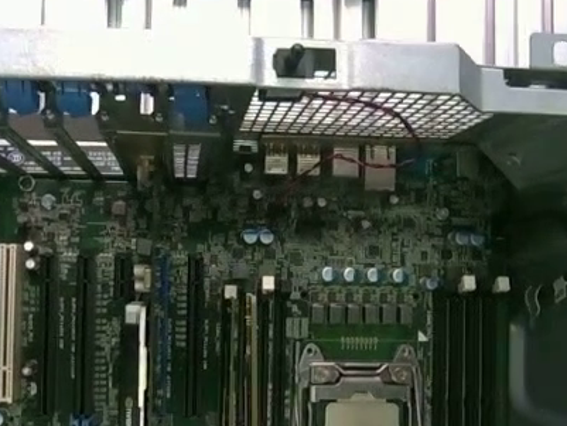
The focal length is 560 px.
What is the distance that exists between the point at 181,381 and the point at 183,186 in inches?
4.38

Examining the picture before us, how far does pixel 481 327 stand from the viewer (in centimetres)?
34.1

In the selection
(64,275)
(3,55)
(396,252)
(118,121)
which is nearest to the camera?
(3,55)

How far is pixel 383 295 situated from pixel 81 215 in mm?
181

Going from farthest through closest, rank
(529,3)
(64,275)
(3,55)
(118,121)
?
(529,3)
(64,275)
(118,121)
(3,55)

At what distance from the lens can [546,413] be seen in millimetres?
312

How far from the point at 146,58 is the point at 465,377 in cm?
26.5

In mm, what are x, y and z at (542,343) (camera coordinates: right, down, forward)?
(143, 73, 322)

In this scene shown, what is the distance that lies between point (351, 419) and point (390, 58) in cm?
21.0

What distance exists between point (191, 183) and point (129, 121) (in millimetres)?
113

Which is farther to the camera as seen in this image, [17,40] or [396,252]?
[396,252]

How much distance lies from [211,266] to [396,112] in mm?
131

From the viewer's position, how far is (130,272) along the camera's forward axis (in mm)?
306

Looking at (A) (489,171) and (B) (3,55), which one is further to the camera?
(A) (489,171)

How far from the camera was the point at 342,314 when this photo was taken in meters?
0.327

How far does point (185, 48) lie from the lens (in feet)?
0.571

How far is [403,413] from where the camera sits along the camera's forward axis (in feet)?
1.059

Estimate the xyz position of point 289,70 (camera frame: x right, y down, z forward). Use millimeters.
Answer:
(1, -44, 180)

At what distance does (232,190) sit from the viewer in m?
0.325

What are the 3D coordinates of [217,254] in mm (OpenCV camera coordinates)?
(-38, 24, 319)

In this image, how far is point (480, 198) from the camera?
352mm

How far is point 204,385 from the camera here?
309 mm

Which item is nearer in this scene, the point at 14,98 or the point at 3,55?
the point at 3,55
